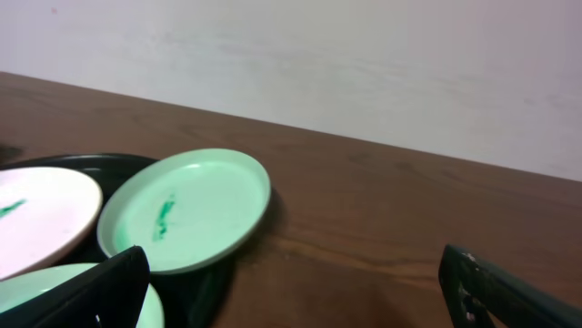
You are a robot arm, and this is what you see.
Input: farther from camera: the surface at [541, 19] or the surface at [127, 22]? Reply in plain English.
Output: Given the surface at [541, 19] and the surface at [127, 22], the farther one from the lens is the surface at [127, 22].
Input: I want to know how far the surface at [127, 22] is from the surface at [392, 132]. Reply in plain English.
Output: Measured point to point, the surface at [127, 22] and the surface at [392, 132] are 58.1 cm apart.
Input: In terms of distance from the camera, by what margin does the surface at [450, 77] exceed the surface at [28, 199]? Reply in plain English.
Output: The depth gap between the surface at [28, 199] and the farther surface at [450, 77] is 17.1 cm.
